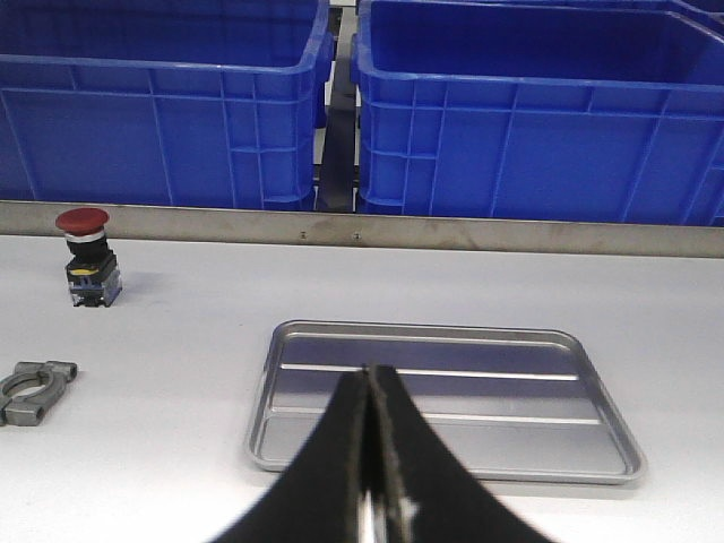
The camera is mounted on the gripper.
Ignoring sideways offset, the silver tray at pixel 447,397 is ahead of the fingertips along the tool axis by 22.8cm.
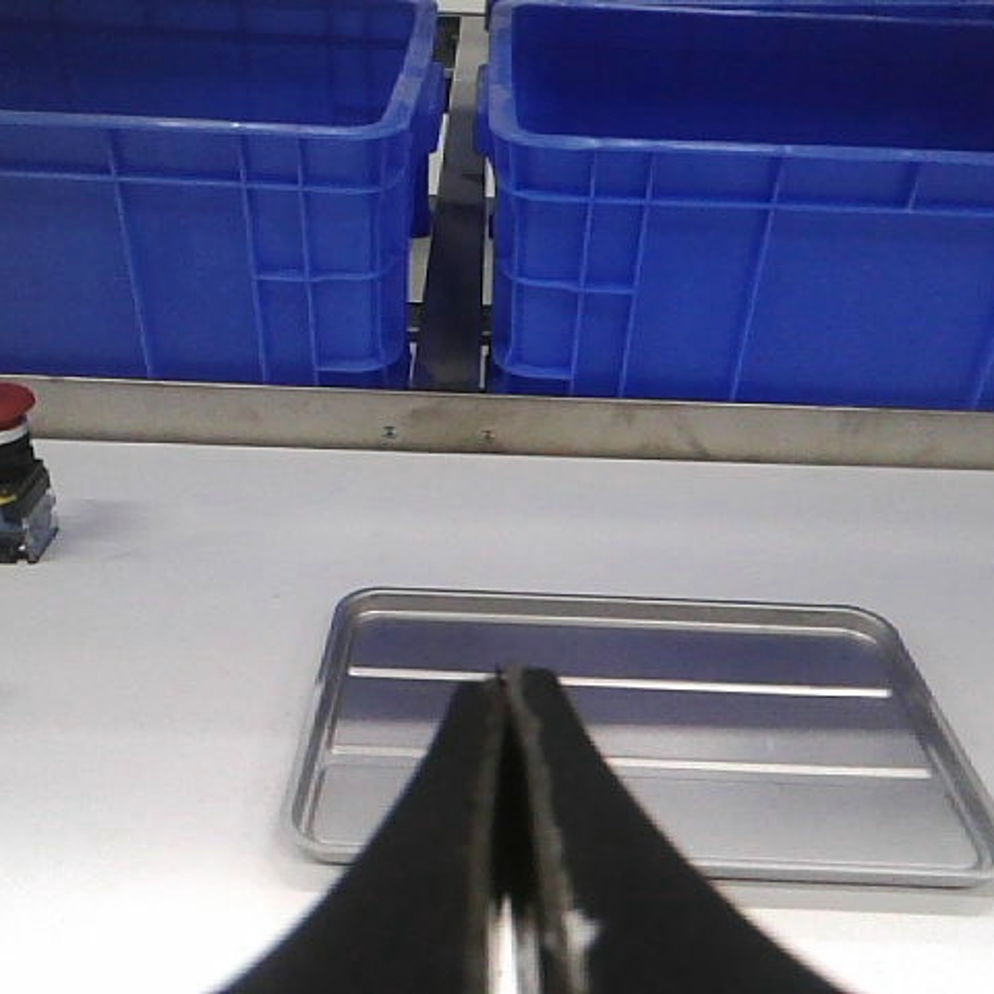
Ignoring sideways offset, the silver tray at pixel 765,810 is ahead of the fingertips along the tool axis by 19.1cm.
